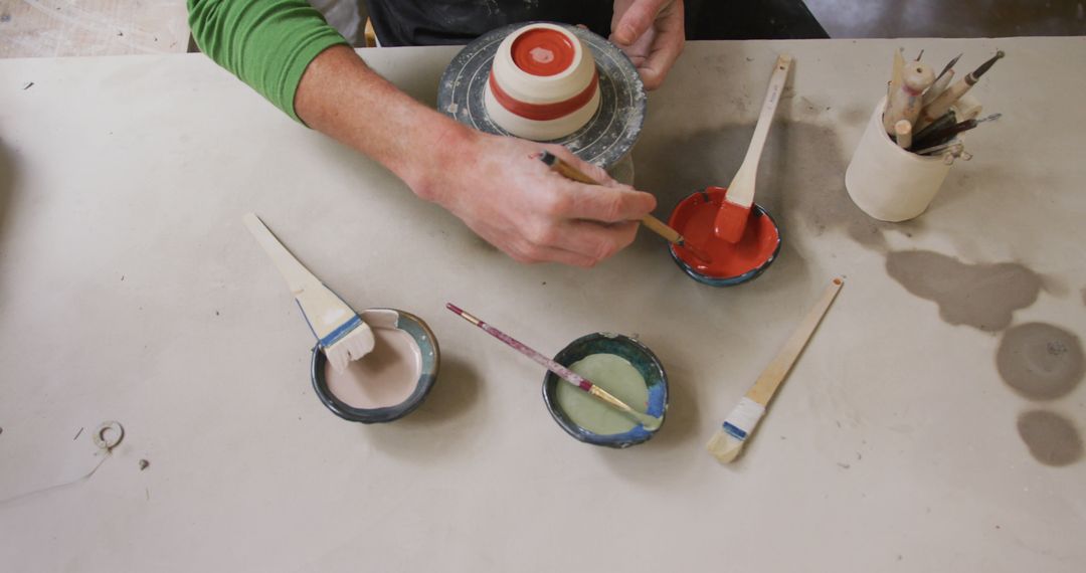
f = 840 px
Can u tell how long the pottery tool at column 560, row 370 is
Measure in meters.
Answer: 0.191 m or so.
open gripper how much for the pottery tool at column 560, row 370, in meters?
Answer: 0.009 m or so.
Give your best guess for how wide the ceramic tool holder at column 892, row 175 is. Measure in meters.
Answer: Somewhere near 0.081 m.
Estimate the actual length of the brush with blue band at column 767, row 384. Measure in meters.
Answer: Maybe 0.172 m.
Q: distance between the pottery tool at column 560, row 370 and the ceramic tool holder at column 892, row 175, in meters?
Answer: I'd say 0.322 m.
